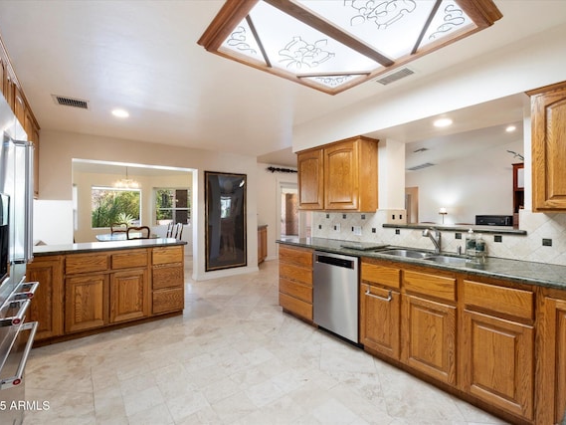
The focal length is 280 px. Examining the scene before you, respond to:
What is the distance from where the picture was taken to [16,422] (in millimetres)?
1505

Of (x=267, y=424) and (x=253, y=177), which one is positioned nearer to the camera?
(x=267, y=424)

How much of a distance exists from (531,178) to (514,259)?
0.61m

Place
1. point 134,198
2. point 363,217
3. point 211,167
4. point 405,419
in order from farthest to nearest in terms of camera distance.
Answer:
point 134,198 → point 211,167 → point 363,217 → point 405,419

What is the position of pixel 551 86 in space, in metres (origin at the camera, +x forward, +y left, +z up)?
(1.69, -1.68, 0.79)

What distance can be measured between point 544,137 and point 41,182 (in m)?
5.22

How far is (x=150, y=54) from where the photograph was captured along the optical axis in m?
2.06

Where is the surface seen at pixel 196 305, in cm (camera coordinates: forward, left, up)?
(388, 116, -125)

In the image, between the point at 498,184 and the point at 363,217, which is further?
the point at 498,184

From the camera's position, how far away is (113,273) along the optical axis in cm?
305

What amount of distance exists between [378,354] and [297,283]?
1.12 metres

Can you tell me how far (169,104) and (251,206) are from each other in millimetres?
2995

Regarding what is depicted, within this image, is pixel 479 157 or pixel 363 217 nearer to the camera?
pixel 363 217

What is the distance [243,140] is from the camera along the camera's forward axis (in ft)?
14.8

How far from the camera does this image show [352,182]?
2969mm

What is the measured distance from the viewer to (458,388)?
71.9 inches

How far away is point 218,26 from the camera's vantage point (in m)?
1.72

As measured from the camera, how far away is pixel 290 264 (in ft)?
10.8

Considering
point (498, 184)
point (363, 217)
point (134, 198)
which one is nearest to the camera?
point (363, 217)

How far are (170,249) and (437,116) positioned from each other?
3.09m

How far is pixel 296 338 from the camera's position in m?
2.81

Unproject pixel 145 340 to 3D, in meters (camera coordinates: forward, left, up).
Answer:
(2.85, 1.34, -1.26)

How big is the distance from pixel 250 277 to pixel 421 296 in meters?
3.78
